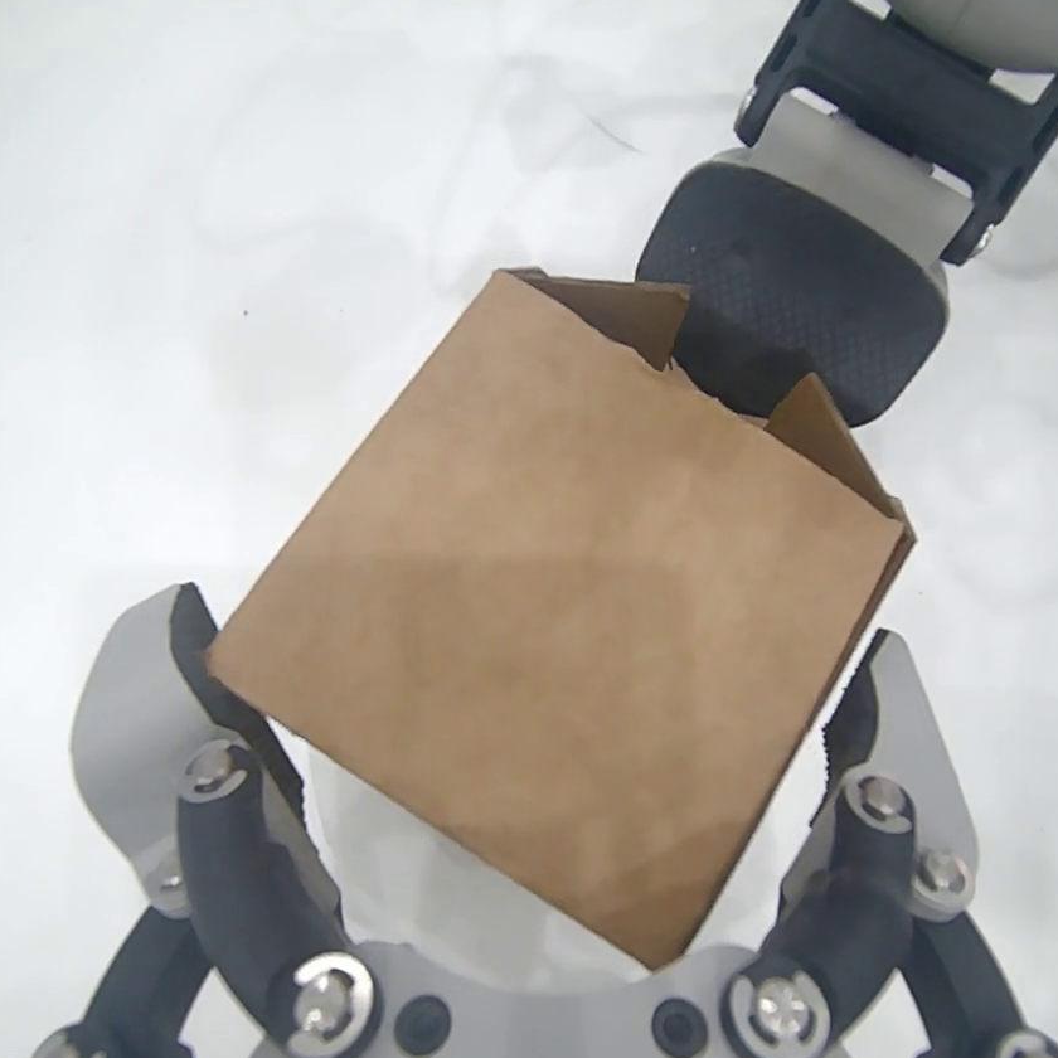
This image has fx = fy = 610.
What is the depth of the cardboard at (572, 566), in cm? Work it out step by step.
Real span ≈ 8.4 cm
Edge pixels: (372, 433), (810, 725)
Span in pixels = sqrt((810 - 372)^2 + (725 - 433)^2) = 526 px
Distance = focal length * real span / span in pixels = 610 * 8.4 / 526 = 9.7 cm
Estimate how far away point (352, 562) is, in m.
0.09
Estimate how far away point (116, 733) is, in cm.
8.0
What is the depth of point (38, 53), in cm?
19.5
